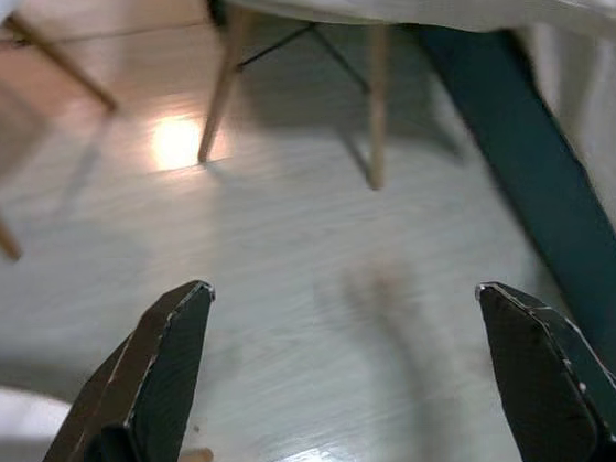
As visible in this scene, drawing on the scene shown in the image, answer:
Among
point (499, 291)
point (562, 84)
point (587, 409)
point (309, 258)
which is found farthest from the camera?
point (309, 258)

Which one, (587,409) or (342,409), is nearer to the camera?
(587,409)

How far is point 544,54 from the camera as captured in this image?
2.236ft

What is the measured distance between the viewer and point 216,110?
92.8 centimetres

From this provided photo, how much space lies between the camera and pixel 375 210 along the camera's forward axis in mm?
1001

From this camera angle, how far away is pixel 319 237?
37.57 inches

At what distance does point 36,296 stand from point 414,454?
0.756 metres

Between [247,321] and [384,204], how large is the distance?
40.1 centimetres

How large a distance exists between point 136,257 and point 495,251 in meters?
0.751

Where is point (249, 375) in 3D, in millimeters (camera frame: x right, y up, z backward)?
(-105, -261, -808)

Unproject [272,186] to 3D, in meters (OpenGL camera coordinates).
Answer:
(-0.079, 0.099, -1.021)

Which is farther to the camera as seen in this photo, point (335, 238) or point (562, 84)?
point (335, 238)

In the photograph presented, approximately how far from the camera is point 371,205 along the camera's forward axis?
39.73 inches

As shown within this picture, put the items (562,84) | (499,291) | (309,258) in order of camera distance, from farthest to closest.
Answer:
(309,258) → (562,84) → (499,291)

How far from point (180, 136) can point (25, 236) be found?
39.7cm

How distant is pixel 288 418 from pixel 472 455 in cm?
33.1

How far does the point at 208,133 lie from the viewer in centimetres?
98.6

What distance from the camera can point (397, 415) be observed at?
0.796 meters

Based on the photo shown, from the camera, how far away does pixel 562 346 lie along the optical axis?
77 millimetres

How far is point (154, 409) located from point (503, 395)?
2.66 inches

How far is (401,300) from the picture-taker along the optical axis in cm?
89.2

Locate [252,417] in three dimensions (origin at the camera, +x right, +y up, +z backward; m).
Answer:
(-0.096, -0.323, -0.774)

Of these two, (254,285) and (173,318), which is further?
(254,285)
